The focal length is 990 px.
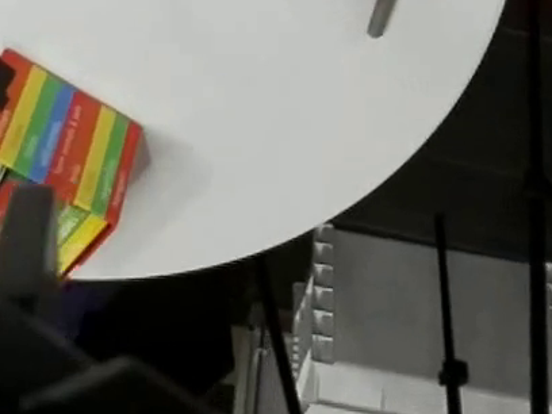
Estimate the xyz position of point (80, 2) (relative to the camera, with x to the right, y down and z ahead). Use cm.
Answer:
(-12.0, -12.7, 59.8)

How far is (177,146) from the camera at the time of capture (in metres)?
0.68

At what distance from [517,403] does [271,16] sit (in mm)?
1087

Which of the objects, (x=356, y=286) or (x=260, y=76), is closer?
(x=260, y=76)

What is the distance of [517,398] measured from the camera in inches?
61.11

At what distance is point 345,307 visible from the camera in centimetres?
168.1

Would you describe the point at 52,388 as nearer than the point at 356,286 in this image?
Yes

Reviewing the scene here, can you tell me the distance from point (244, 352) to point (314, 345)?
0.18 metres

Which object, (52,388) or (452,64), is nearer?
(52,388)

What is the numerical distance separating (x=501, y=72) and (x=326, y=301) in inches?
18.26

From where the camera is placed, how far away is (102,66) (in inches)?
24.94

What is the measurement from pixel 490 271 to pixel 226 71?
1.17 meters

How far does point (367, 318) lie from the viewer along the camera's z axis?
5.448 feet

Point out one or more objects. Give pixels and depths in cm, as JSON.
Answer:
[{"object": "box", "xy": [62, 138], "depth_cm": 60.8}]

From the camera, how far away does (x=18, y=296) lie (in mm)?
122

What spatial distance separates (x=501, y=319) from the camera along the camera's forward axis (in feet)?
5.42

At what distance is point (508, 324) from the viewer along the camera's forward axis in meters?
1.65

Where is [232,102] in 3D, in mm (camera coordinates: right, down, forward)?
(-29, -69, 649)
